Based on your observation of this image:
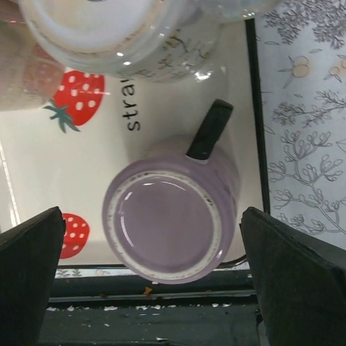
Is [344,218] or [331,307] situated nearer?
[331,307]

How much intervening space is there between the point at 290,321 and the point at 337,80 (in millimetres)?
192

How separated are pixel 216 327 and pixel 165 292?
0.057 m

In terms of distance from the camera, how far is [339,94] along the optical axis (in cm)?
23.3

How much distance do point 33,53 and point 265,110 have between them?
180 millimetres

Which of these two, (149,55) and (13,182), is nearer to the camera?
(149,55)

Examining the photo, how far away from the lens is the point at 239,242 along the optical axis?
0.266m

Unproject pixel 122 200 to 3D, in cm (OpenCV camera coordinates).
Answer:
(-3.1, 1.7, 18.8)

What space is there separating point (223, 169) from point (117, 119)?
0.108 meters

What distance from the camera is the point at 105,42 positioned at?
0.136m

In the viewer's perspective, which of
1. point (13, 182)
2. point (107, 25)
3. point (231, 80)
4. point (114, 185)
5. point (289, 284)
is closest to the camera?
point (289, 284)

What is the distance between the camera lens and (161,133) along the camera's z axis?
0.263 metres

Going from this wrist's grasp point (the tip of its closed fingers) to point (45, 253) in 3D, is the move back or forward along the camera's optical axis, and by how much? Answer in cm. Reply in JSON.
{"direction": "back", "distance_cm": 2.7}

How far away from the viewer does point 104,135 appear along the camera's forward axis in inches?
10.80

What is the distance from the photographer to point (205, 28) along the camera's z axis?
0.616ft

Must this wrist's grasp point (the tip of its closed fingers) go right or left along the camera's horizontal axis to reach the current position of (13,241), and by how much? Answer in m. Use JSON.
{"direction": "left", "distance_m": 0.041}

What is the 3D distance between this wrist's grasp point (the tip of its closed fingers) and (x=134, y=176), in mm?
42

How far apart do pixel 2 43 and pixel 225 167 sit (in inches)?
6.64

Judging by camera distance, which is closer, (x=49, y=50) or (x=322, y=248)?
(x=322, y=248)

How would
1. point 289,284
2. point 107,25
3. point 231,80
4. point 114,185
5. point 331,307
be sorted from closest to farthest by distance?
point 331,307 → point 289,284 → point 107,25 → point 114,185 → point 231,80

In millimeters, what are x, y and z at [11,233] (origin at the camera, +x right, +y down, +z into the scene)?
(-56, 21, 105)

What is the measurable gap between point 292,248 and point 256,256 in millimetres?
34

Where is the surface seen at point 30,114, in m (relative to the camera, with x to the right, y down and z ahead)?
(-0.134, -0.055, 0.284)

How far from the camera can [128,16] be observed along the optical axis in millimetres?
133

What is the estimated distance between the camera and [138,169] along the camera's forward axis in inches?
7.29

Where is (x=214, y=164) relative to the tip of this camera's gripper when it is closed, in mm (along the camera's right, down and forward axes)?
(36, -25, 51)

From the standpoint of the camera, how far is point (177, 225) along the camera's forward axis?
7.32 inches
